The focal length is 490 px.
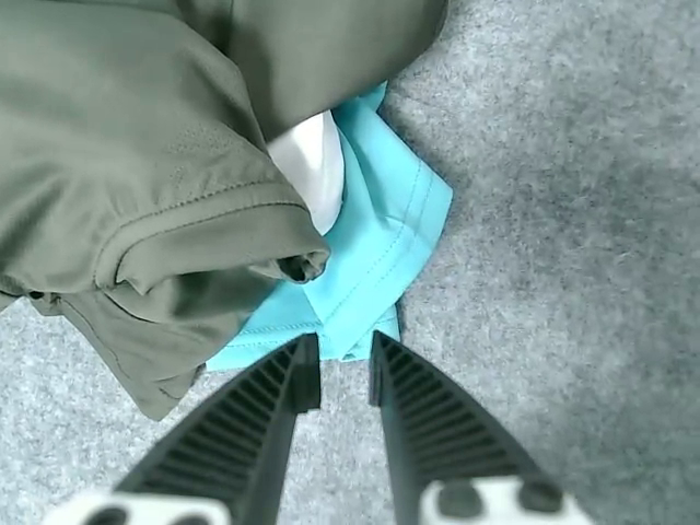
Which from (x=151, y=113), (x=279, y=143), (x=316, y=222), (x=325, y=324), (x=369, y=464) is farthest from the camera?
(x=369, y=464)

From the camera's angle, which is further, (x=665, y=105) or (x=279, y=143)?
(x=665, y=105)

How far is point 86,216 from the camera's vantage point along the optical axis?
0.185 metres

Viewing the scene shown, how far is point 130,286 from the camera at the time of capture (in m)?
0.197

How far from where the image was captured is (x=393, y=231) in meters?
0.200

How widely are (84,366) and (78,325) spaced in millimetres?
26

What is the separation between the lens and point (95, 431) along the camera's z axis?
0.885 feet

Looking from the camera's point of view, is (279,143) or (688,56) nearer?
(279,143)

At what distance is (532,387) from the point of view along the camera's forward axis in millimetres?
230

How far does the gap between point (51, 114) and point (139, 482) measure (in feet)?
0.426

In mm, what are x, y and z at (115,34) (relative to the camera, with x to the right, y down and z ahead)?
(-67, -66, 142)

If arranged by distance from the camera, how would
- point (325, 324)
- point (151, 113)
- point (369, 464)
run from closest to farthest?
point (151, 113), point (325, 324), point (369, 464)

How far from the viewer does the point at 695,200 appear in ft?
0.715

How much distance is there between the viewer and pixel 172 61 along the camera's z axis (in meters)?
0.144

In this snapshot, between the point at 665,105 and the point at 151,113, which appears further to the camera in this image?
the point at 665,105

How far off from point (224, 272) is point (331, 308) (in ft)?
0.159

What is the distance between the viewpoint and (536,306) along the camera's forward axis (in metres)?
0.230

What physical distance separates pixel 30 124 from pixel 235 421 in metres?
0.133

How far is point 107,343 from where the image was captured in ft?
0.817

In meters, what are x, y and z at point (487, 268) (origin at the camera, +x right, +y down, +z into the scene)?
(0.066, 0.002, 0.233)

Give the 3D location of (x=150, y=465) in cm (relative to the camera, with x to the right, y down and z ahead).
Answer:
(-3.3, 3.4, 8.3)

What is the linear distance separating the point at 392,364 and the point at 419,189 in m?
0.118

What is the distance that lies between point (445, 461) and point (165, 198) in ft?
0.367
